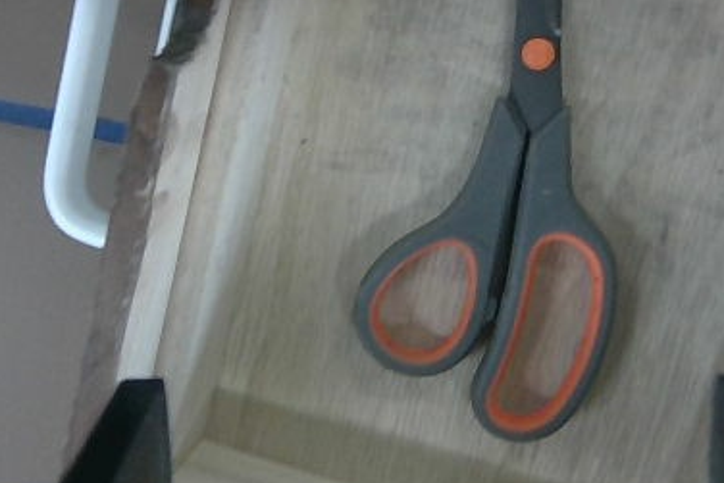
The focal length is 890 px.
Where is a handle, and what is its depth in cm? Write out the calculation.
Location: (538, 368)
Edges: (509, 268), (612, 292)
Size in the image = √((612 − 509)² + (292 − 268)²) = 106 px
True size ≈ 3.1 cm
Depth = focal length × true size ÷ size in the image = 890 × 3.1 ÷ 106 = 26.0 cm
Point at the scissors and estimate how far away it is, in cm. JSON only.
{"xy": [511, 264], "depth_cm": 26.3}
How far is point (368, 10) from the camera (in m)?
0.272
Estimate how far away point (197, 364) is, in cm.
26.7
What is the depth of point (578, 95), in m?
0.267
